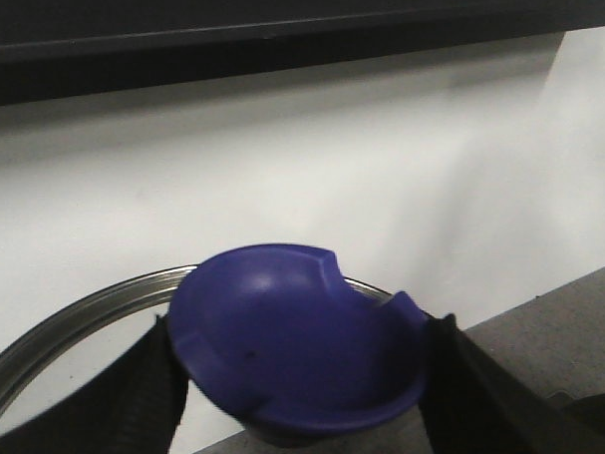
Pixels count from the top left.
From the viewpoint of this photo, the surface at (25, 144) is 251 millimeters away.
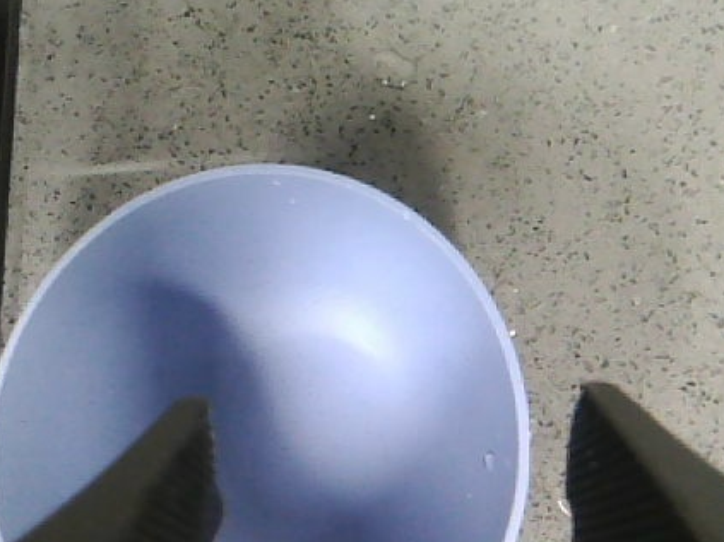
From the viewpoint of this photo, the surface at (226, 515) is 287 millimeters away.
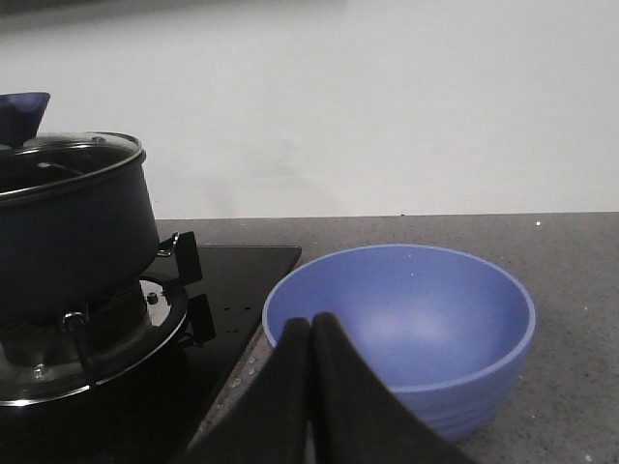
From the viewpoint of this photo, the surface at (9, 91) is 635 millimeters away.
